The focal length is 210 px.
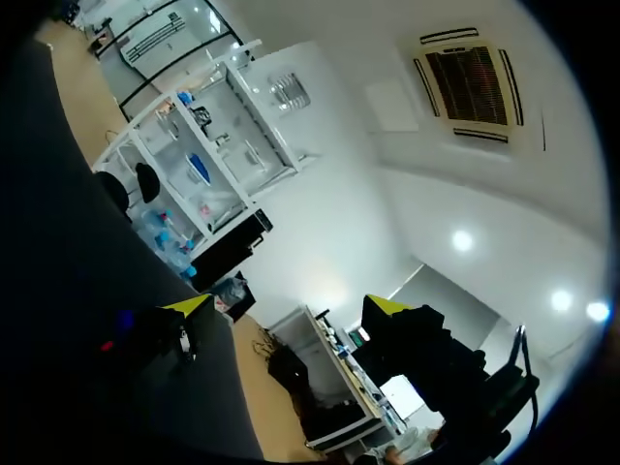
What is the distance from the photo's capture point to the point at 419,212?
86.56 inches

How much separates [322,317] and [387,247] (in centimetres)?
136.3

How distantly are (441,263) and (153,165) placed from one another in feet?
11.119

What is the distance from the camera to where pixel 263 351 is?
78.03 inches

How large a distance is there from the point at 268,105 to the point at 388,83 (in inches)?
43.97

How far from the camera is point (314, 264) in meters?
2.435

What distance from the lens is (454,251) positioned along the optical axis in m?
1.926

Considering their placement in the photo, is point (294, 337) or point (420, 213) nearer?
point (420, 213)

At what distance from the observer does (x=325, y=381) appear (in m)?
2.012

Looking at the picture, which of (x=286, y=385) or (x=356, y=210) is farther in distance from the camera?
(x=356, y=210)

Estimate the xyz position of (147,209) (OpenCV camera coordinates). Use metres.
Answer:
(-1.006, -0.106, 1.128)

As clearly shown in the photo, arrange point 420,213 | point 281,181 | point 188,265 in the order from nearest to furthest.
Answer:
1. point 188,265
2. point 281,181
3. point 420,213

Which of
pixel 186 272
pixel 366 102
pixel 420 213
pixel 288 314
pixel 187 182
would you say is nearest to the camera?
pixel 186 272

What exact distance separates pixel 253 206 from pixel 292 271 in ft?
3.719

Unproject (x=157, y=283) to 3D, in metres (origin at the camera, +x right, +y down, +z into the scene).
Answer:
(-0.309, 0.130, 0.369)

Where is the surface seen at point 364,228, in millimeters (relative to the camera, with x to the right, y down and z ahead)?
(884, 36, 2528)

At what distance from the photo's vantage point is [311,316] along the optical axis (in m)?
2.266

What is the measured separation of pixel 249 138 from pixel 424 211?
2112 millimetres

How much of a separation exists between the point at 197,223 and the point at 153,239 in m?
0.472

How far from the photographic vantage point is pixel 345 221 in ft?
7.895

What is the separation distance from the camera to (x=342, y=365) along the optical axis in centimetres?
159.0

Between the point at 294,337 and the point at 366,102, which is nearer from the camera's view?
the point at 366,102

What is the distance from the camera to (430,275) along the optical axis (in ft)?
8.486
